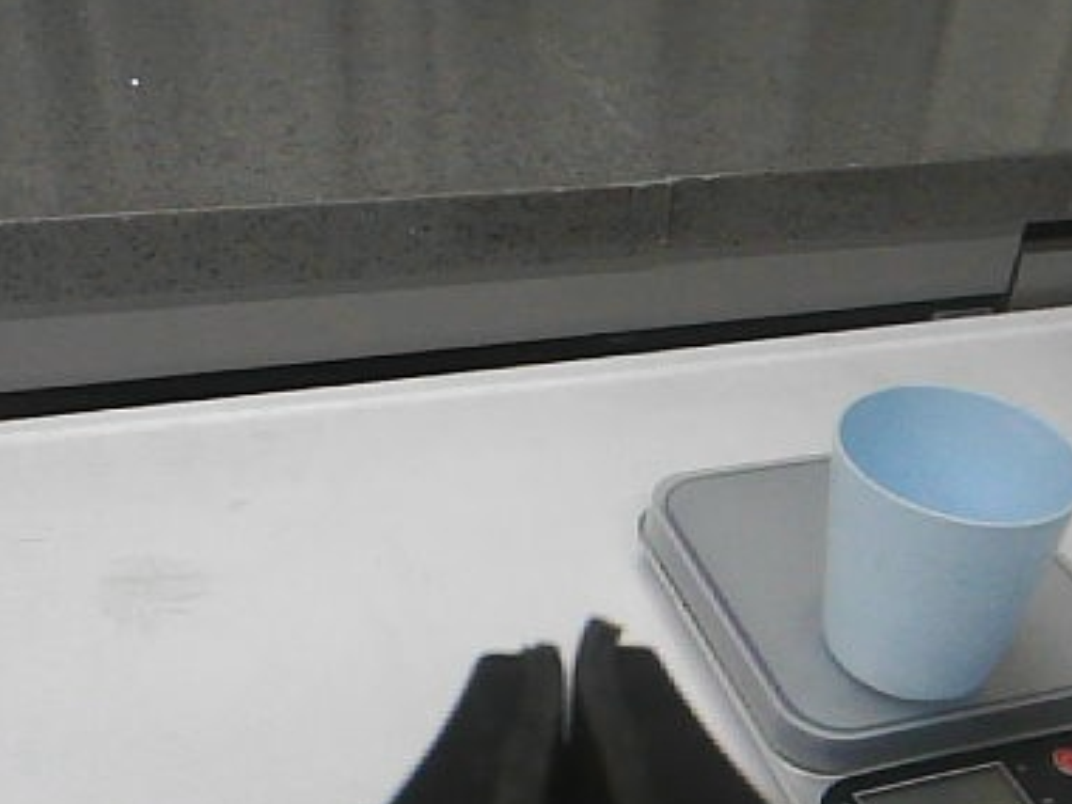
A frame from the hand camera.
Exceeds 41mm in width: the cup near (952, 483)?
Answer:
yes
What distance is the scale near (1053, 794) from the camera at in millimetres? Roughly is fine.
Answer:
445
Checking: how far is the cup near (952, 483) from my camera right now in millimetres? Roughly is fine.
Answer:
466
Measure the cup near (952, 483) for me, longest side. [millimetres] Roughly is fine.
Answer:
102
